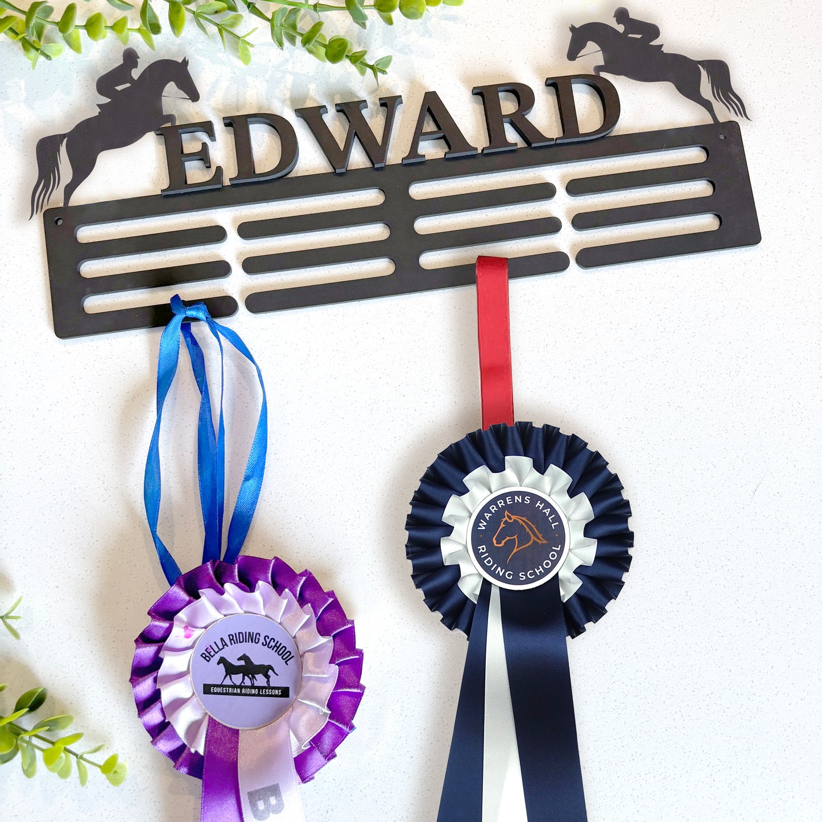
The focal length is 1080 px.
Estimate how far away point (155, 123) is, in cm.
56.0
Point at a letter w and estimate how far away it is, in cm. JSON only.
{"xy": [352, 131], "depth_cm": 55.3}
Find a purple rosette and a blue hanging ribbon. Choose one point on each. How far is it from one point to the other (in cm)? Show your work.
Purple rosette: at (249, 585), depth: about 50.4 cm
Blue hanging ribbon: at (205, 442), depth: about 52.4 cm
Difference in the image plane: about 7.0 cm
Depth difference = 52.4 - 50.4 = 2.0 cm
Straight-line distance = sqrt(difference in the image plane^2 + depth difference^2) = sqrt(7.0^2 + 2.0^2) = 7.3 cm
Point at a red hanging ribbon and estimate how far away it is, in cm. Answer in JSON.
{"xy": [495, 340], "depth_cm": 53.5}
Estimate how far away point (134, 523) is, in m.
0.536
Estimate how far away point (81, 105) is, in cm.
56.4
